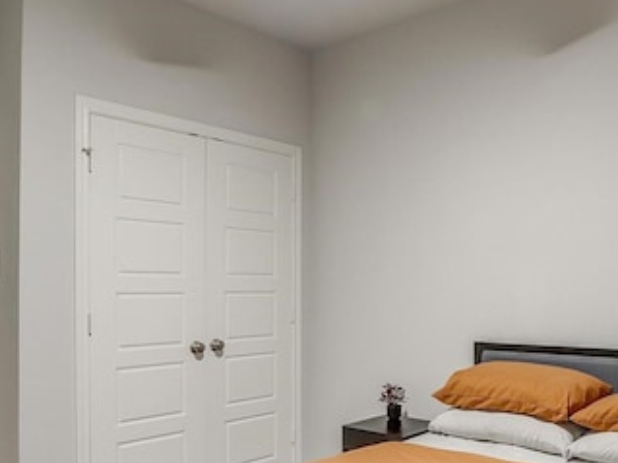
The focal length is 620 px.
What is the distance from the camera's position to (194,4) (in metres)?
3.68

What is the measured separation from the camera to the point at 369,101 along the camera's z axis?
12.8ft

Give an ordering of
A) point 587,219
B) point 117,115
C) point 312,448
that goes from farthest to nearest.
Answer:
1. point 312,448
2. point 117,115
3. point 587,219

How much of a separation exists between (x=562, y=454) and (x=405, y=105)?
7.27 ft

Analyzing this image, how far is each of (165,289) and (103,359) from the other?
47 cm

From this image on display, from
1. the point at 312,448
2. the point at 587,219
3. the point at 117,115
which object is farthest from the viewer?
the point at 312,448

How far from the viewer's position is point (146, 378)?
3.32 meters

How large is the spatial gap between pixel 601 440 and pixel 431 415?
1.36 meters

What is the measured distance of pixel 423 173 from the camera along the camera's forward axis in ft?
11.7

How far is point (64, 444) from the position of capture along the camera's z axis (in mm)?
3014

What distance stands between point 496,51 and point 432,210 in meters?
0.91

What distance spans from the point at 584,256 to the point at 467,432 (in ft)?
3.35

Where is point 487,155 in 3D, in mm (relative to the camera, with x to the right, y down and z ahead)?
(957, -403, 3260)

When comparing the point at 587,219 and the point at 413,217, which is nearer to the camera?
the point at 587,219

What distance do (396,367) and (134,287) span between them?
1.50 meters

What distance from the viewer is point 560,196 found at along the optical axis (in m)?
2.93

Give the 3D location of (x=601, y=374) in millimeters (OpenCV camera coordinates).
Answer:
(1312, 640, 2567)

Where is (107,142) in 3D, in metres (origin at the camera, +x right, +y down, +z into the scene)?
(-0.95, -0.42, 3.29)

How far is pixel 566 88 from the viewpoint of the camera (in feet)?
9.71

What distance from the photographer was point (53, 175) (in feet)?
10.2

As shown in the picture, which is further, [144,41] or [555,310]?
[144,41]

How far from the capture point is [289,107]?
4135 mm
